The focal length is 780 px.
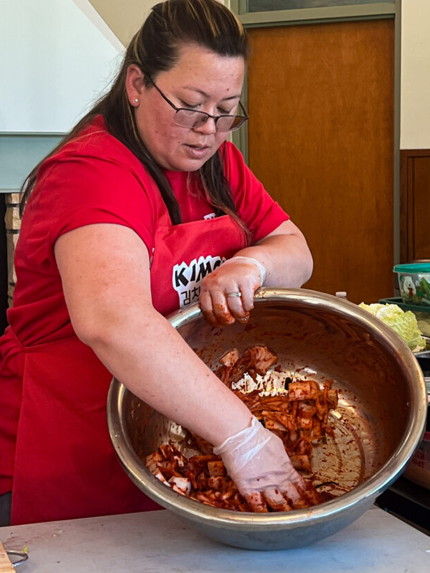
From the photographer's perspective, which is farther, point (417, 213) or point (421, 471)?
point (417, 213)

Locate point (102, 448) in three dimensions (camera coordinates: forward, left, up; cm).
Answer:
(130, 19, -27)

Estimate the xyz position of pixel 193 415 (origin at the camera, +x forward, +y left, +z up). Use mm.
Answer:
(1012, 28, -168)

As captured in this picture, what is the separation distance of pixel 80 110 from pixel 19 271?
1.63 metres

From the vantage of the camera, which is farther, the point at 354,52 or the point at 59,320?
the point at 354,52

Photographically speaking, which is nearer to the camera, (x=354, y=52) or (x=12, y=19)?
(x=12, y=19)

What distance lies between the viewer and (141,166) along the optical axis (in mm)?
1223

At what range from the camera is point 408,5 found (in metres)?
4.65

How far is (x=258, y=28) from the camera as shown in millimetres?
4884

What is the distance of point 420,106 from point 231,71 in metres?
3.79

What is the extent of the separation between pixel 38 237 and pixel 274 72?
403cm

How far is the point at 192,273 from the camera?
4.28ft

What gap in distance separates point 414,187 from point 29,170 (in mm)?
2750

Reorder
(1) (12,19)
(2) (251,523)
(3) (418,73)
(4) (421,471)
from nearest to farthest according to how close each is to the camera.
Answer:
(2) (251,523) < (4) (421,471) < (1) (12,19) < (3) (418,73)

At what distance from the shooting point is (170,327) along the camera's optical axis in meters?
1.02

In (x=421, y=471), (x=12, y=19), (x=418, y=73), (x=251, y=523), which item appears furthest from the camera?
(x=418, y=73)

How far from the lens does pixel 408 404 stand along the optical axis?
3.65ft

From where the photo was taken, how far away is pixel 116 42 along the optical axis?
2.83 metres

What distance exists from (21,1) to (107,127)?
1.56m

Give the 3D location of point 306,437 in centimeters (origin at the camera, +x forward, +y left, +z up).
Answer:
(123, -14, -24)

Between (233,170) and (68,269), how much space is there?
1.73 ft

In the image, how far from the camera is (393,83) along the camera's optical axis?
4.81 metres

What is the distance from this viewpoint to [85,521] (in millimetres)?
1184
